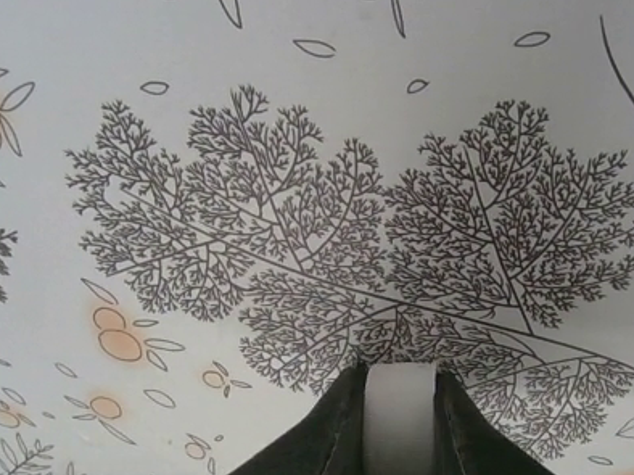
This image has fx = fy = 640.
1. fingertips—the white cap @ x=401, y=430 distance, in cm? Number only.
1.8
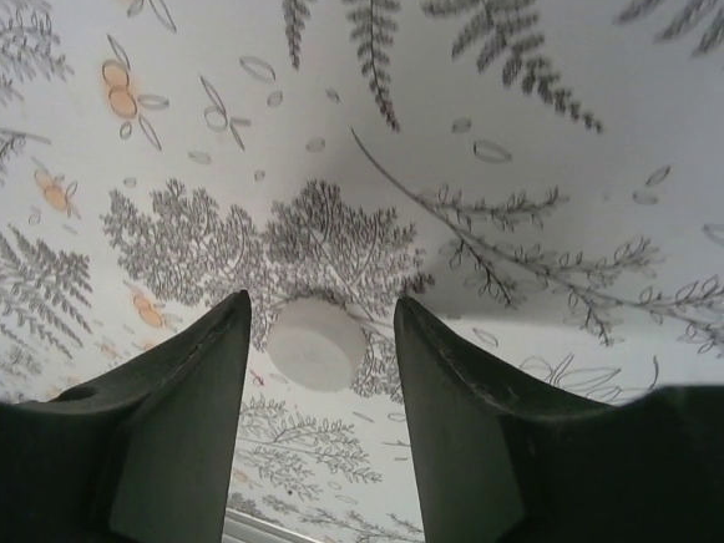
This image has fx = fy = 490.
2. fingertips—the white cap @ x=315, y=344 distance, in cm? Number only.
2.3
